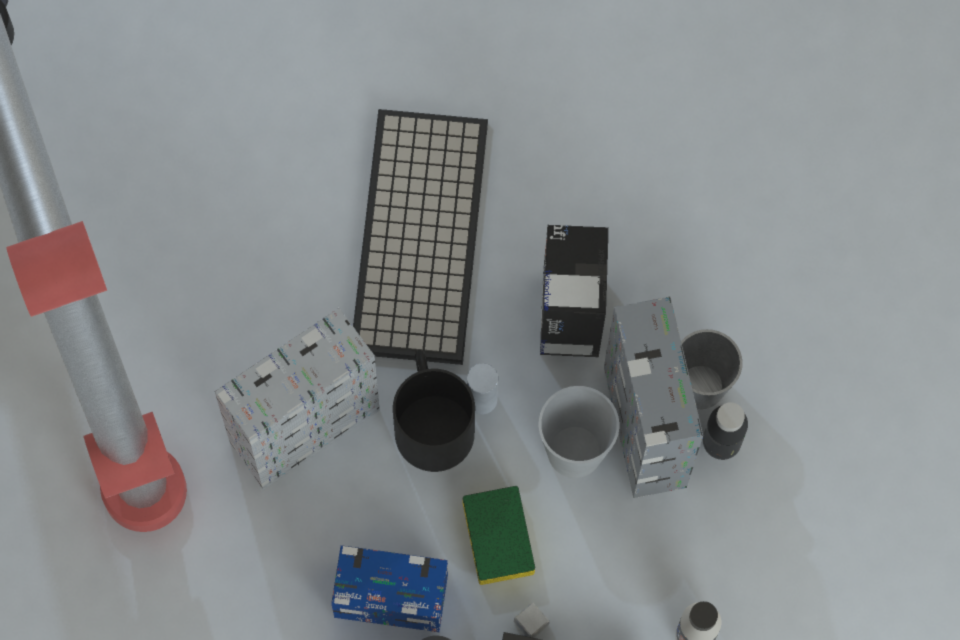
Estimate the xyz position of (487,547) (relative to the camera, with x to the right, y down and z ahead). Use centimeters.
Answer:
(0.8, 25.3, 304.8)

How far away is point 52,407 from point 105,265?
180 millimetres

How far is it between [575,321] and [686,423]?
203 mm

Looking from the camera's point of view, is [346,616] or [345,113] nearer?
[346,616]

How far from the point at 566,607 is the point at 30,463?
2.060ft

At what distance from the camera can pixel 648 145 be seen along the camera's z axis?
10.592 feet

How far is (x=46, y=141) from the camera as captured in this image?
3.224 m

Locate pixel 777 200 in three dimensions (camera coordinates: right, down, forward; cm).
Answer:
(34.9, -14.0, 320.8)

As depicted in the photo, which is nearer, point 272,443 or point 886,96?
point 272,443

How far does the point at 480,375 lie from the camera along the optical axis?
10.006 ft

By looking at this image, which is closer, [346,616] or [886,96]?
[346,616]

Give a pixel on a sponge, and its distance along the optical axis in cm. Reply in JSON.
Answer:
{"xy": [498, 535], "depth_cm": 305.2}

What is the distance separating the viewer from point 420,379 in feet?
10.021

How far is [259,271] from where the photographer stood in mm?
3177

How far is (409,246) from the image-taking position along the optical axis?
10.398 feet

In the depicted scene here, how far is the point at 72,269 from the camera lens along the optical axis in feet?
8.649

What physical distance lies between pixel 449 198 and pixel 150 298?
0.365 meters

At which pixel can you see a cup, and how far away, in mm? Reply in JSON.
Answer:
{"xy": [578, 430], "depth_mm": 3116}

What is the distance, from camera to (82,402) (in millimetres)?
2824
